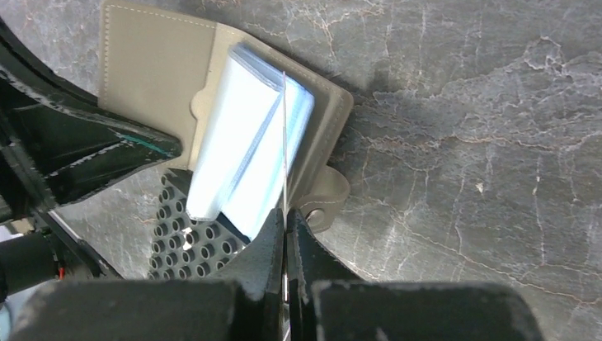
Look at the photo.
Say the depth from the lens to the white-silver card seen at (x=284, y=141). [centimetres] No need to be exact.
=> 17
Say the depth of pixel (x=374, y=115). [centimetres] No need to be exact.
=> 17
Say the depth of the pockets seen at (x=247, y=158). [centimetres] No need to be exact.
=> 19
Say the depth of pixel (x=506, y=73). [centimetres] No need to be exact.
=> 14
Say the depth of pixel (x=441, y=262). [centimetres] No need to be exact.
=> 16
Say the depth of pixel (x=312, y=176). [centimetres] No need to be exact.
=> 18
